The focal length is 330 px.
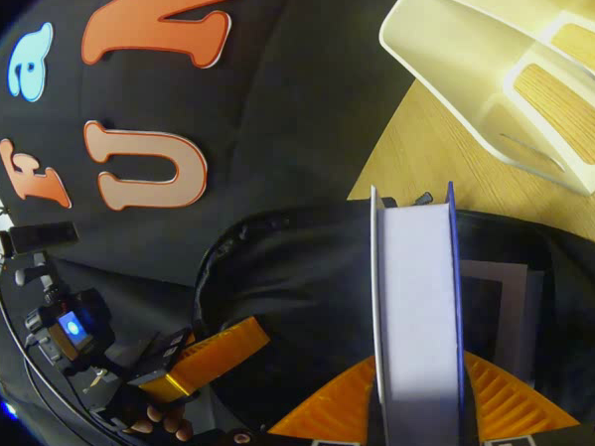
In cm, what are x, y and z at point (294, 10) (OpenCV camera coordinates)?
(-4.3, -37.8, 40.9)

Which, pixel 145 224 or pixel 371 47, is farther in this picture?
pixel 145 224

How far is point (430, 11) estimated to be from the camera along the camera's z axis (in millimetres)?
248

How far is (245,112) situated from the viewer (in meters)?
0.581

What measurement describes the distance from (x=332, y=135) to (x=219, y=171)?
0.873 ft

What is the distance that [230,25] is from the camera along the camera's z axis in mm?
416

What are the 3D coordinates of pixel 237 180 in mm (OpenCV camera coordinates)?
(-143, -110, 733)

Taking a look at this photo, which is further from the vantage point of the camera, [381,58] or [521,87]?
[381,58]

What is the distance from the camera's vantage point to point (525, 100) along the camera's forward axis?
0.873 ft

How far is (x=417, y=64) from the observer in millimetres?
255

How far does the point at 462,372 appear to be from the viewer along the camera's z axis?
0.310ft

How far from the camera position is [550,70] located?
225 mm

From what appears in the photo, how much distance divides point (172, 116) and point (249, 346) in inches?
19.74

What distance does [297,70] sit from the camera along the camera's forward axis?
0.515 metres

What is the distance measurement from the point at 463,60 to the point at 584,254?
0.913ft

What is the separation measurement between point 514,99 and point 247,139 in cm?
50.1

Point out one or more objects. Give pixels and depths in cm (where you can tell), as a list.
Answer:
- empty cream plastic bookshelf [577,32]: 18.1 cm
- blue-covered book [418,330]: 10.7 cm
- open black fabric schoolbag [567,330]

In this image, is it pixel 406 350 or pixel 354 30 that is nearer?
pixel 406 350
